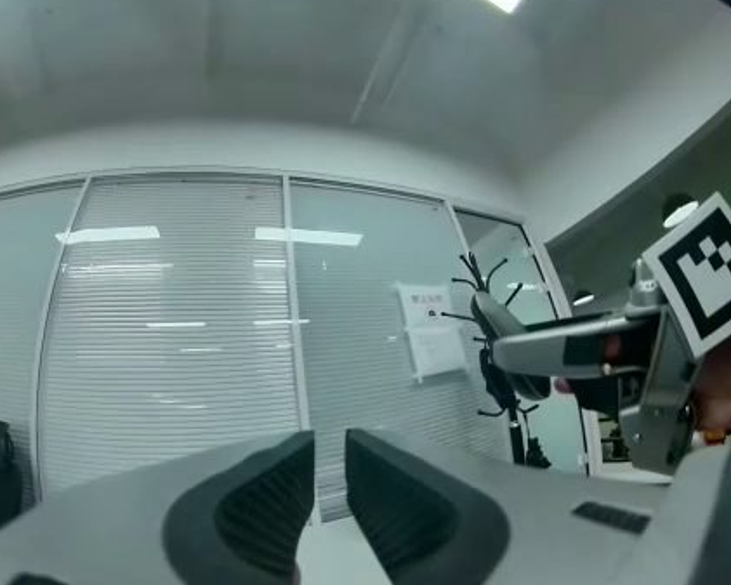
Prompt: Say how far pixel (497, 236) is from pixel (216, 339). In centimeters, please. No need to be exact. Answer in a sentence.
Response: A straight line from pixel (497, 236) to pixel (216, 339) would be 202 centimeters long.

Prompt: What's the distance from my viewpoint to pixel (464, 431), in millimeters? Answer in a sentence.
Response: Pixel (464, 431) appears at a camera distance of 1138 millimeters.

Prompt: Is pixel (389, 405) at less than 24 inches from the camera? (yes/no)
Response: no

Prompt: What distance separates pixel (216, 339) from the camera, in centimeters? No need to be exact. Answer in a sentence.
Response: From where the picture was taken, pixel (216, 339) is about 87 centimeters away.

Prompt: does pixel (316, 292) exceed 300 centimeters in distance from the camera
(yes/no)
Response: no

